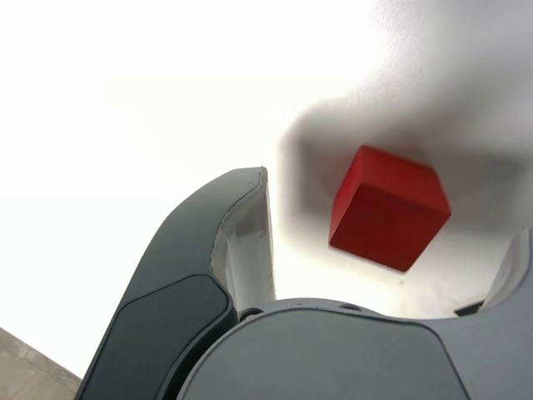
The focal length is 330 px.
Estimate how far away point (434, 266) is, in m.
0.198
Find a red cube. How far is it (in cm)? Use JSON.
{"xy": [391, 207], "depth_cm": 14.1}
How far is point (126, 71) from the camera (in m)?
0.181
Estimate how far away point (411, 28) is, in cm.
13.6
